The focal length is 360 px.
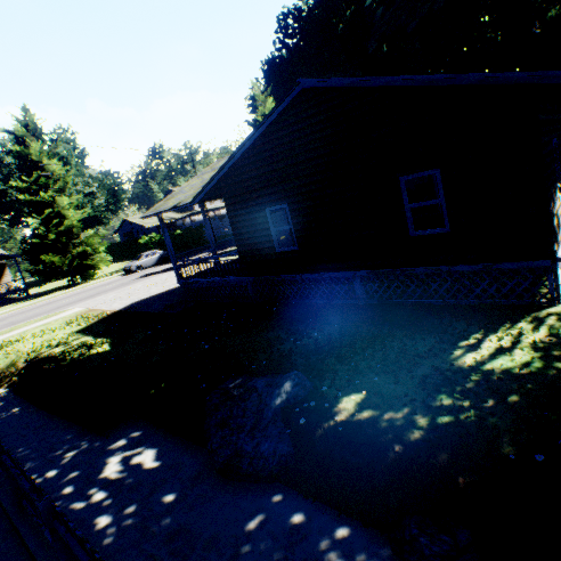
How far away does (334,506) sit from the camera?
5.75m

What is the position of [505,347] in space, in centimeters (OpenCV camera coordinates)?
(437, 127, 699)

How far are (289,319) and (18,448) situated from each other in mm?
8168

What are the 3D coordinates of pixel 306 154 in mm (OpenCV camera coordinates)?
(800, -3872, 10920)

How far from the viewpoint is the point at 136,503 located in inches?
281

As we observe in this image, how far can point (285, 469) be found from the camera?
648 cm

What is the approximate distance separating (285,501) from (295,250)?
25.7 feet

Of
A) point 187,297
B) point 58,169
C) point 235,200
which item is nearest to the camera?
point 235,200

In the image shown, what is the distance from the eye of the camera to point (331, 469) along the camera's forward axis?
19.6 feet

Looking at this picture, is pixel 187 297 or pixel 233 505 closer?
pixel 233 505

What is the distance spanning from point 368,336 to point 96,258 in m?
38.7

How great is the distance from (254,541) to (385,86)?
367 inches

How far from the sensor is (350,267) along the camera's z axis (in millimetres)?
11257

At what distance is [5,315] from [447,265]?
34.1 meters

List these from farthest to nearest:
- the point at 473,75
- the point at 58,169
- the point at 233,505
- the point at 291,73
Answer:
the point at 291,73, the point at 58,169, the point at 473,75, the point at 233,505

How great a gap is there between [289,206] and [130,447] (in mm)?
8054

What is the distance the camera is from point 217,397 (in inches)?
306

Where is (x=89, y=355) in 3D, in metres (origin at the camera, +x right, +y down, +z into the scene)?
(-6.83, 2.63, 13.53)

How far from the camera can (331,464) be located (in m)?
5.99

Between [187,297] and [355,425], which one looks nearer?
[355,425]

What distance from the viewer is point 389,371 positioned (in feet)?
23.9

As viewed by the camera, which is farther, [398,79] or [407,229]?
[407,229]

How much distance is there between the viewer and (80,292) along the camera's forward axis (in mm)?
33077
